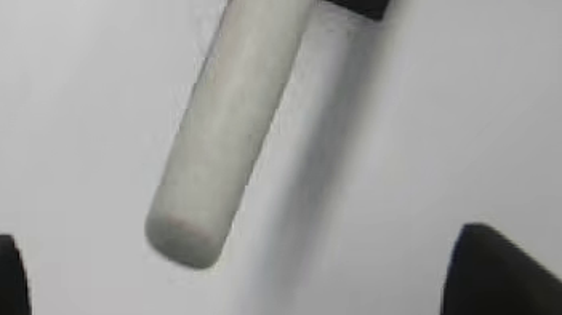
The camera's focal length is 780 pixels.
Along where the gripper points, the separation between its tips and the handle at (253, 82) is 6.2 cm.
In the wrist camera frame, the gripper points at the handle at (253, 82) by going up.
To be in line with the handle at (253, 82), the fingertips should slide 0.4 cm right.
